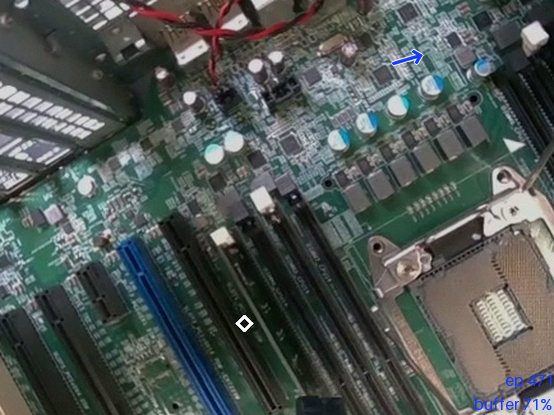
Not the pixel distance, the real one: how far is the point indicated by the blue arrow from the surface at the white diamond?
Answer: around 0.131 m
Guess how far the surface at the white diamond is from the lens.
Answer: around 0.208 m
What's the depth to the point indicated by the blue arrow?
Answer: around 0.203 m
